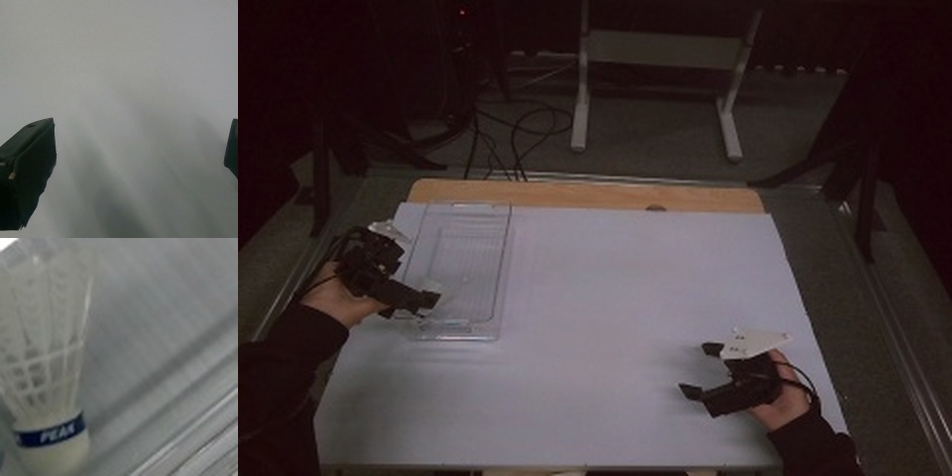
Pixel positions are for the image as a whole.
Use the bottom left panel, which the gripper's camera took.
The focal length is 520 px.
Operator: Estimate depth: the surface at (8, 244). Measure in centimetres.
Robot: 21.4 centimetres
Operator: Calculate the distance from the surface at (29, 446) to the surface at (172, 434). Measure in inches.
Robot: 2.4 inches
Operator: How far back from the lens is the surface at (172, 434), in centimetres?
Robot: 21.4 centimetres
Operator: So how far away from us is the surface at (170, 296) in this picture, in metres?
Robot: 0.218 metres
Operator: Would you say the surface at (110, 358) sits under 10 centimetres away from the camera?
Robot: No
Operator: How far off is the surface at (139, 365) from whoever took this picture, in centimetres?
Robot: 21.5 centimetres
